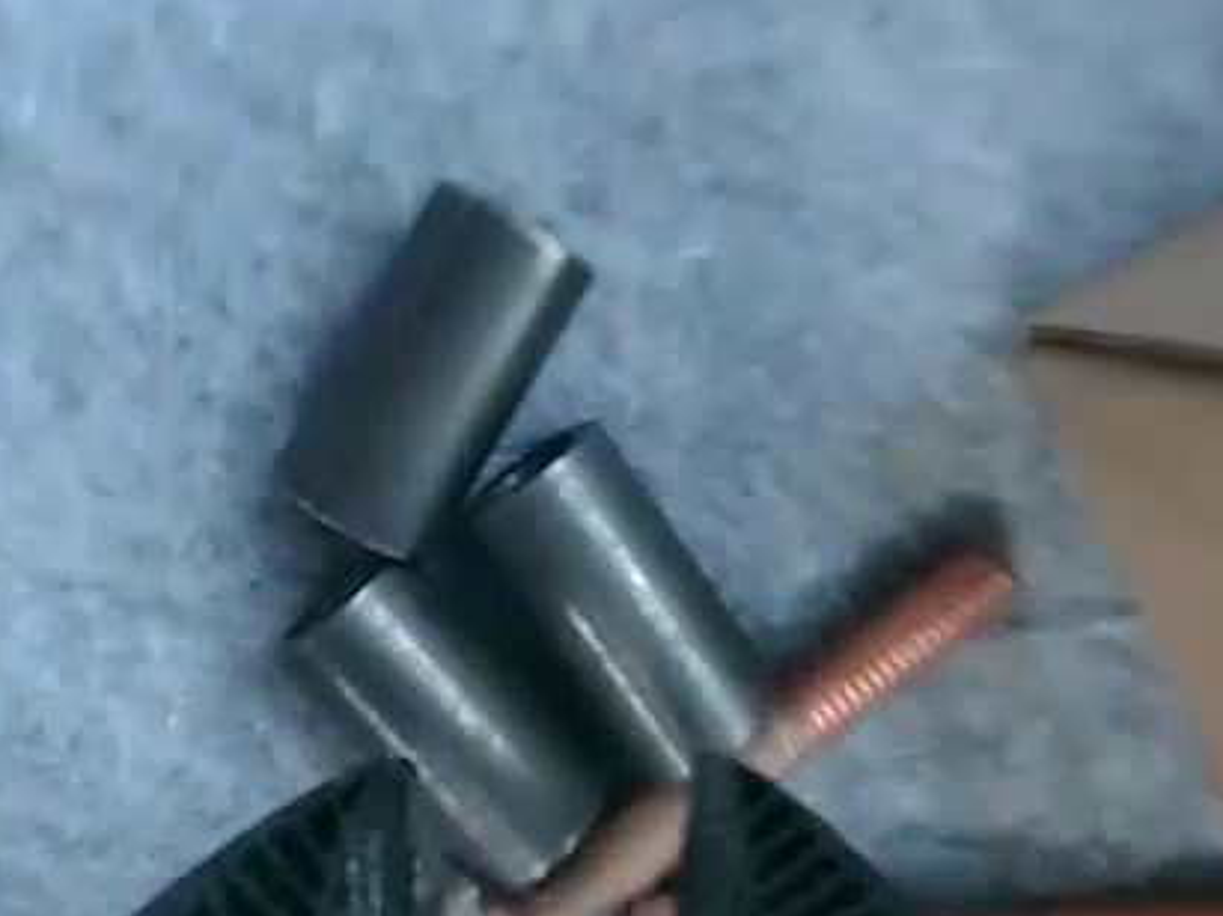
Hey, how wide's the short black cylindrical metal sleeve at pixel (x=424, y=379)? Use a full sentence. Measured across, the short black cylindrical metal sleeve at pixel (x=424, y=379) comes to 17 mm.
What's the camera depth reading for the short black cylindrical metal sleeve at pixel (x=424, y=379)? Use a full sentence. In camera coordinates, the short black cylindrical metal sleeve at pixel (x=424, y=379) has a depth of 124 mm.
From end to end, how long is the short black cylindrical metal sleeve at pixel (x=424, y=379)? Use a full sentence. The span of the short black cylindrical metal sleeve at pixel (x=424, y=379) along its longest direction is 33 mm.
